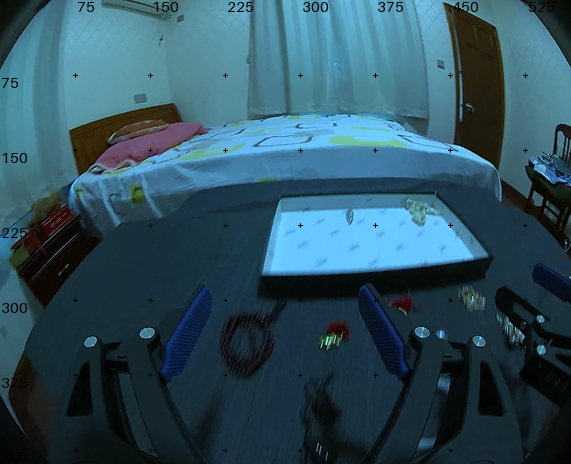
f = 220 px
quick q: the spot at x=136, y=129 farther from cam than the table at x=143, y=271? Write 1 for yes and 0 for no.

1

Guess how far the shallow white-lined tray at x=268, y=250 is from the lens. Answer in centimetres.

29.6

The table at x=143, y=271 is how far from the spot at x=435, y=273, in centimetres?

43.7

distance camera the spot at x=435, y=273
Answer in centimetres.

22.5

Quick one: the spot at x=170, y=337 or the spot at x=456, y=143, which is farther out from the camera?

spot at x=456, y=143

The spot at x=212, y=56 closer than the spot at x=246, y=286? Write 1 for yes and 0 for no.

0

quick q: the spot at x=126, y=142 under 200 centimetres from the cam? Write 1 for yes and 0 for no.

1

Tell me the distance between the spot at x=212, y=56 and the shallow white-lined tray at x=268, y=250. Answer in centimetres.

223.5

